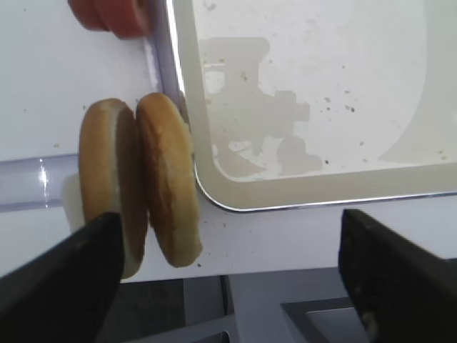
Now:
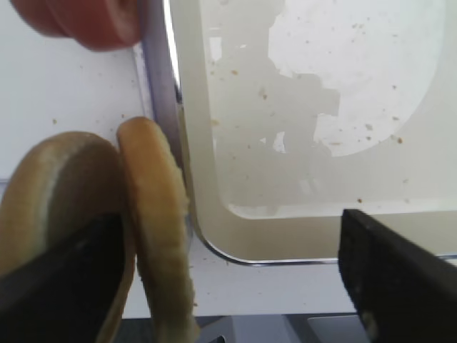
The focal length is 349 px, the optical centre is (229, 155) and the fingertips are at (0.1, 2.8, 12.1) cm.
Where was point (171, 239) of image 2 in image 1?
[184, 167]
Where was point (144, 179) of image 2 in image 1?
[163, 128]
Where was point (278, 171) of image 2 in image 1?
[259, 139]
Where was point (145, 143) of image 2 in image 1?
[161, 107]
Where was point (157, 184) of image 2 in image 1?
[172, 131]
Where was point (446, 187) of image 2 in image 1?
[395, 147]
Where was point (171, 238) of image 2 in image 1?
[184, 166]
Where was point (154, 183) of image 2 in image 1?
[170, 131]
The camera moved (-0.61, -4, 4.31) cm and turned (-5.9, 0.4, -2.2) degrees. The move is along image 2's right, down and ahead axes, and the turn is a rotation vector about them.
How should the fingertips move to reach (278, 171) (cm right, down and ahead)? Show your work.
In image 1: (259, 139)
Lens distortion: small
With the camera's turn undone = (259, 139) rotated by (5.9, -0.4, 2.2) degrees = (258, 104)
Shift in y = 104 - 171 = -67 px
Pixels from centre = 104 - 155 = -51 px
Depth = (focal length · move down - pixels from centre · move ahead) / shift = (349 · (-4) - (-51) · 4.31) / (-67) = (-1396 - (-219.81)) / (-67) = -1176.19 / (-67) = 17.6 cm
Right of the camera = (x - centre x) · depth / focal length = (278 - 229) · 17.6 / 349 = 2.5 cm
Down from the camera = (y - centre y) · depth / focal length = (171 - 155) · 17.6 / 349 = 0.8 cm
Offset = (right, down, depth) - fingertips = (2.5, 0.8, 17.6) - (0.1, 2.8, 12.1) = (2.4, -2.0, 5.5) cm
If I closed now, would that point be between the fingertips? no
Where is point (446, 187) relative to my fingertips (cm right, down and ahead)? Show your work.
In image 1: (395, 147)
Lens distortion: small
With the camera's turn undone = (395, 147) rotated by (5.9, -0.4, 2.2) degrees = (394, 117)
Shift in y = 117 - 187 = -70 px
Pixels from centre = 117 - 155 = -38 px
Depth = (focal length · move down - pixels from centre · move ahead) / shift = (349 · (-4) - (-38) · 4.31) / (-70) = (-1396 - (-163.78)) / (-70) = -1232.22 / (-70) = 17.6 cm
Right of the camera = (x - centre x) · depth / focal length = (446 - 229) · 17.6 / 349 = 10.9 cm
Down from the camera = (y - centre y) · depth / focal length = (187 - 155) · 17.6 / 349 = 1.6 cm
Offset = (right, down, depth) - fingertips = (10.9, 1.6, 17.6) - (0.1, 2.8, 12.1) = (10.8, -1.2, 5.5) cm
If I closed now, would that point be between the fingertips? no
